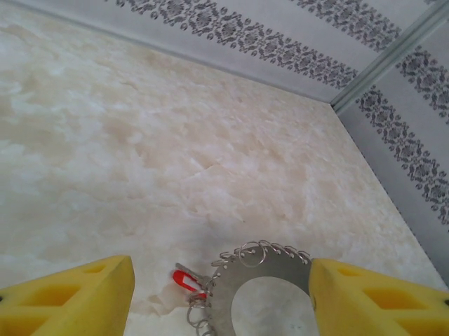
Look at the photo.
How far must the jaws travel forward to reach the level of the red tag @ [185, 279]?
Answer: 13.7 centimeters in the pointing direction.
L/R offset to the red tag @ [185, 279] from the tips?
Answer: Something like 3.7 centimeters left.
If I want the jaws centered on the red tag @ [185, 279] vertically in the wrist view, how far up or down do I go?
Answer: Around 15.5 centimeters down, I think.
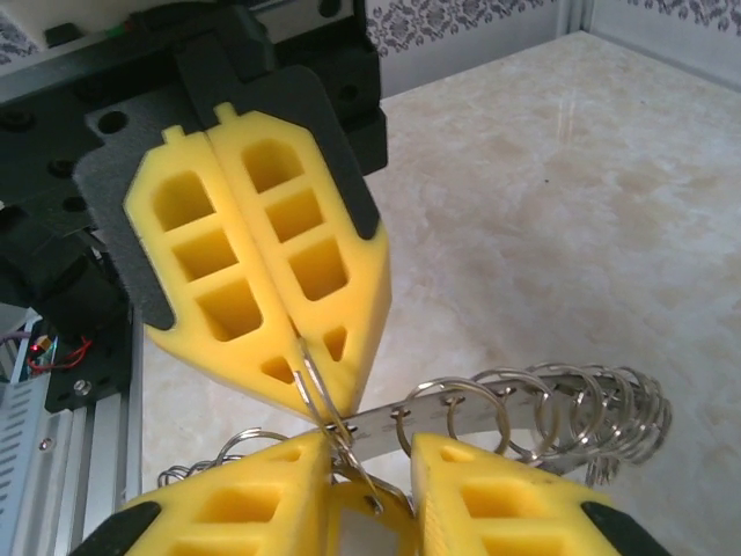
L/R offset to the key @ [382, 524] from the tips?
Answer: Something like 0.2 centimeters right.
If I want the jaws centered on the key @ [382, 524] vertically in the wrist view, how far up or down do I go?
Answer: Around 1.3 centimeters down, I think.
